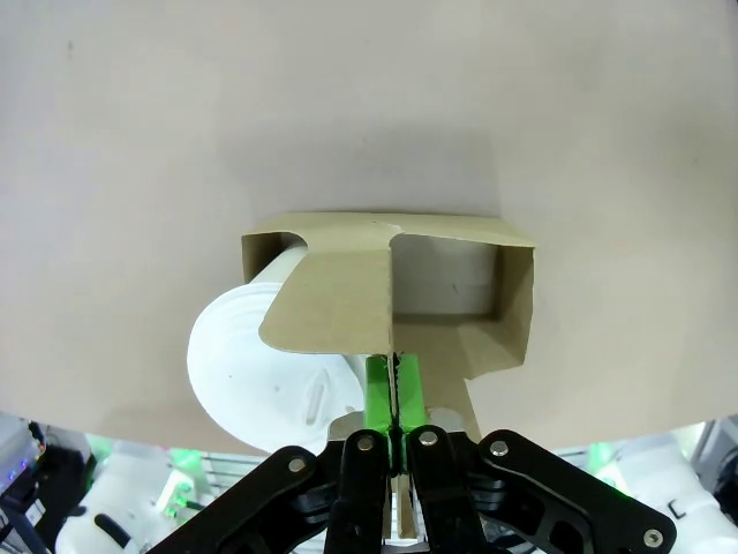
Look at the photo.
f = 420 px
- What is the Euclidean distance between pixel (72, 134) and pixel (637, 28)? Give it in cm. A rough figure will do.
- 53 cm
- is pixel (338, 136) behind pixel (181, 498) depth-wise
True or false?
- False
- Judging from the image, how far is pixel (92, 89) from pixel (46, 214)? Give it in cm. A rough figure will do.
- 14 cm
- Now find how far pixel (181, 498) is from pixel (337, 135). Give it in cm. A rough figure will do.
- 59 cm
- Give me the depth of pixel (337, 135). Give it in cm. A rough figure will do.
- 31 cm
- How far back from the lens is pixel (92, 89)? Give it in cm. A rough figure will do.
- 30 cm
- Where along the depth axis is pixel (72, 134), counting from the camera? Give it in cm. A rough figure will do.
- 31 cm
- Which object lies further away from the lens, pixel (46, 214) or pixel (637, 28)?
- Pixel (46, 214)
